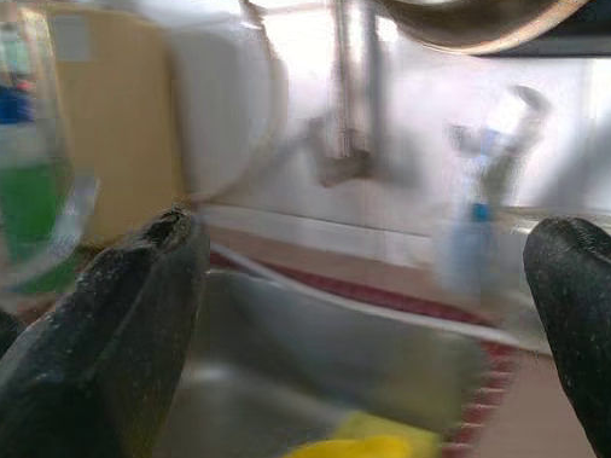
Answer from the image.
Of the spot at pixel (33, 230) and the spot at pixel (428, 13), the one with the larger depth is the spot at pixel (33, 230).
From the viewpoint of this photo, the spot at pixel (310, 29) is 52.6 cm away.
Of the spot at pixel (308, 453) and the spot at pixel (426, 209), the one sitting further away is the spot at pixel (426, 209).
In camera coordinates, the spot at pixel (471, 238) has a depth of 41.0 cm.
